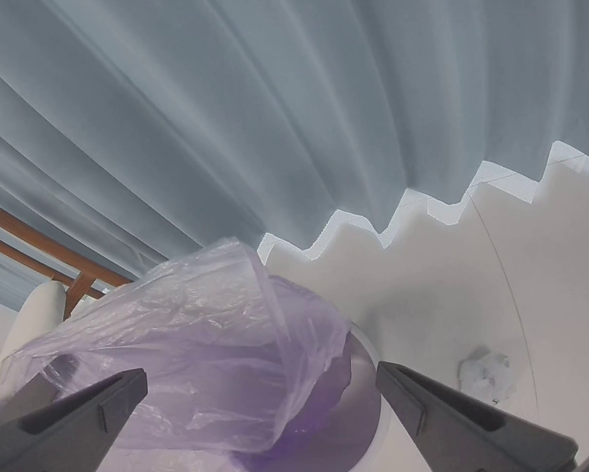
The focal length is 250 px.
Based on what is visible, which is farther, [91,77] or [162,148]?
[162,148]

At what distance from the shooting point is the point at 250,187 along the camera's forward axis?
0.475 m

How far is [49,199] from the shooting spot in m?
0.476

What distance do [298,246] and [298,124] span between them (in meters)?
0.305

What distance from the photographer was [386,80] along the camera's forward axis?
365 mm

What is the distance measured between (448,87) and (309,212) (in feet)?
1.213

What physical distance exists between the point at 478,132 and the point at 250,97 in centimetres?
40.0

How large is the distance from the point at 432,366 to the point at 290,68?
533 mm

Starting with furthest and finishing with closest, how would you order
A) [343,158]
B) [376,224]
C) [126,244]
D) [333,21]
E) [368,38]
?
[126,244]
[376,224]
[343,158]
[368,38]
[333,21]

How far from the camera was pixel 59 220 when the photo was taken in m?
0.526

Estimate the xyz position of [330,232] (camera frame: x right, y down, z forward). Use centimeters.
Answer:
(9.3, -0.8, 65.0)

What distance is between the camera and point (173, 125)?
16.60 inches

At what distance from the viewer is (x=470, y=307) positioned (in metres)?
0.412

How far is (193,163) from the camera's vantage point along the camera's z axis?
49.8cm

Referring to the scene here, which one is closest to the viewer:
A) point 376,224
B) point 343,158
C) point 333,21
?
point 333,21

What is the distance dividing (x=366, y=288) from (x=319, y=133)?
0.327 m

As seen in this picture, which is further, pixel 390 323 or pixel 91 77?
pixel 390 323

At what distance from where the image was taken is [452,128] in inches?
14.20

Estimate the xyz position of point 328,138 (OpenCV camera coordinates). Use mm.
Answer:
(59, -164, 415)

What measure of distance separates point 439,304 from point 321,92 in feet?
1.377

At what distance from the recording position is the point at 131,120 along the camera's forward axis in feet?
1.251

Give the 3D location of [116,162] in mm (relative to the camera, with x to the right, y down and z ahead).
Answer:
(-315, -137, 379)

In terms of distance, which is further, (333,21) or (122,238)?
(122,238)
